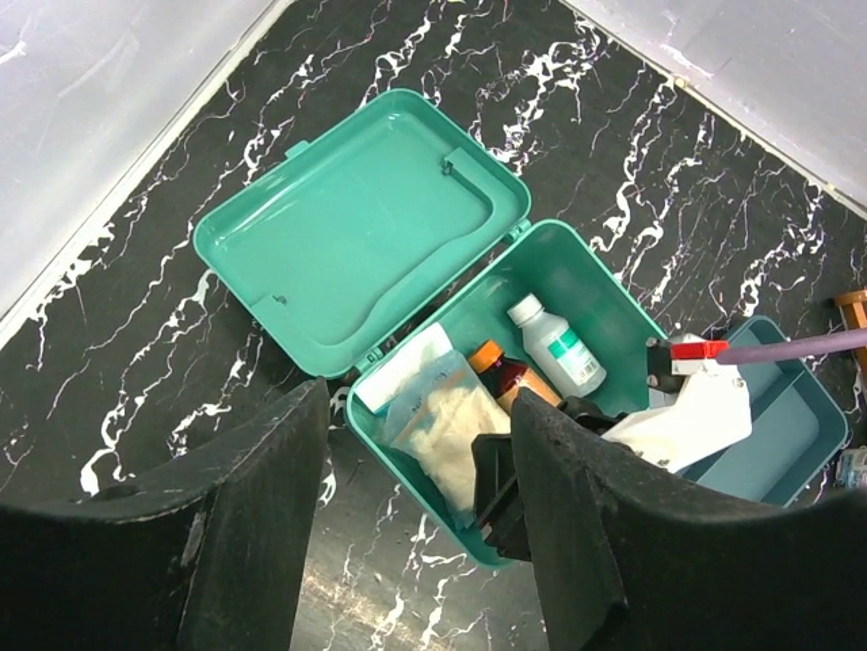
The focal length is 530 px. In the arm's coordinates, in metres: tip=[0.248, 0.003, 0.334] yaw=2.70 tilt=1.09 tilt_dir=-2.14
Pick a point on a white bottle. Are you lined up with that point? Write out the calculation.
White bottle: pixel (552, 342)
Spot straight below the gripper: (352, 419)
Gap right in the picture ~ 0.177 m
Gap up in the picture ~ 0.070 m
Picture right, in the arm's axes = (cos(yaw), sin(yaw)) = (cos(2.70), sin(2.70)) = (-0.904, 0.427)
Picture up, in the arm's axes = (-sin(yaw), cos(yaw)) = (-0.427, -0.904)
Move = gap right * picture right + gap up * picture up = 0.177 * (-0.904, 0.427) + 0.070 * (-0.427, -0.904) = (-0.190, 0.012) m
Target = tip + move = (0.248, 0.003) + (-0.190, 0.012) = (0.058, 0.015) m
Length of the move = sqrt((-0.190)**2 + 0.012**2) = 0.190 m
Lined up (within 0.02 m)? 0.190 >= 0.02, so no
